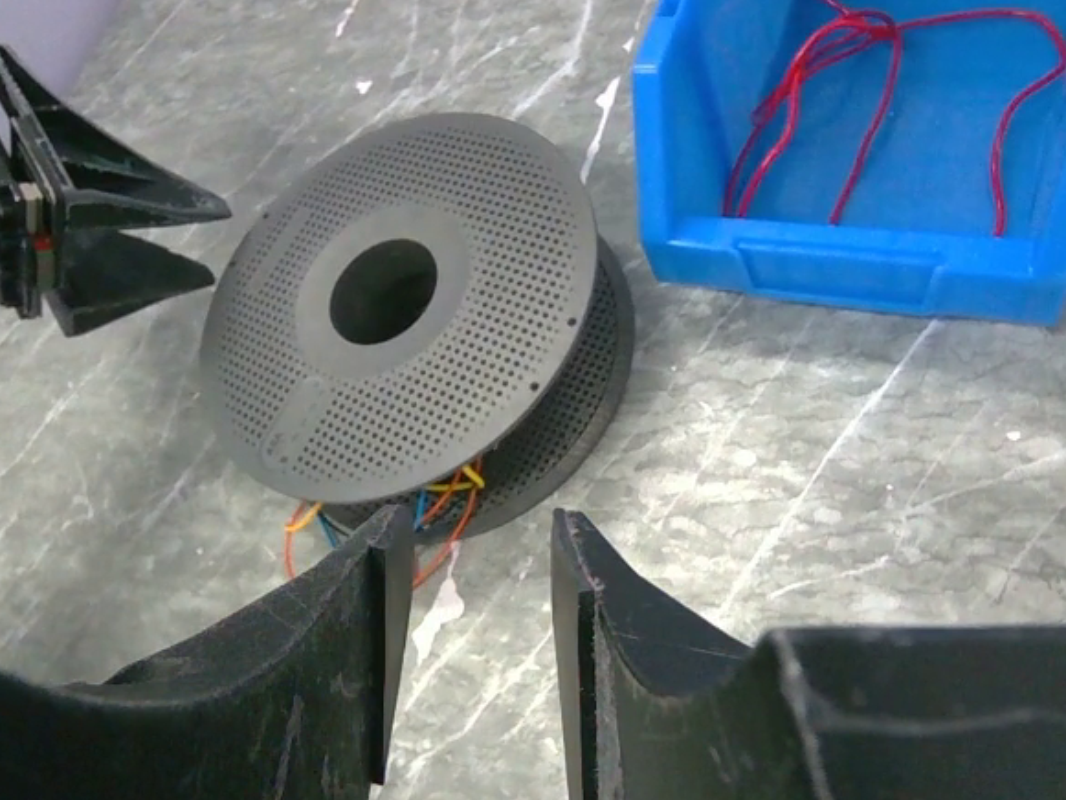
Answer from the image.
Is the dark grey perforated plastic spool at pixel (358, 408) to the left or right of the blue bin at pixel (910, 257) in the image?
left
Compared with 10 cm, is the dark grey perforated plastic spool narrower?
no
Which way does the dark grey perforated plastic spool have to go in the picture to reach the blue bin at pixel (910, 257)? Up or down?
up
